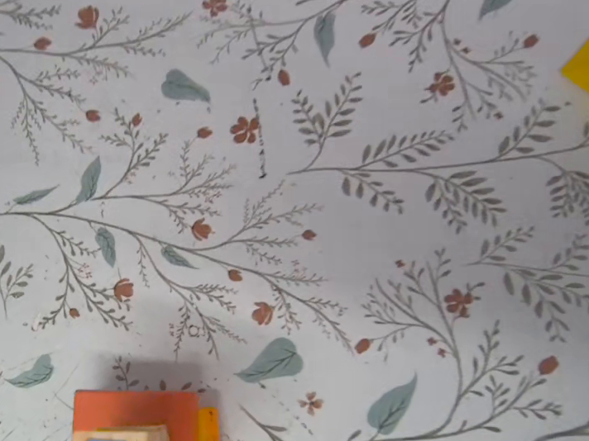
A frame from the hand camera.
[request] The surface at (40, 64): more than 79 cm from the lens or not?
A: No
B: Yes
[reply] A
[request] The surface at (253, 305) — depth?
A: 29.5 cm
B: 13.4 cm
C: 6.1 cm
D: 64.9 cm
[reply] A
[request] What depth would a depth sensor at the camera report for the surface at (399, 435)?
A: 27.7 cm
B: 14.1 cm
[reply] A
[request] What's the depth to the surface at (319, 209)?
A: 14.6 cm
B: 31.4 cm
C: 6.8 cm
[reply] B
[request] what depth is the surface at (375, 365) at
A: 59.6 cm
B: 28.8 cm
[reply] B
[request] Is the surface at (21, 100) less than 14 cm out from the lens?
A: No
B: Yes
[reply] A
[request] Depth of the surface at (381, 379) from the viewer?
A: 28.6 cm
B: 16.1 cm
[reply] A
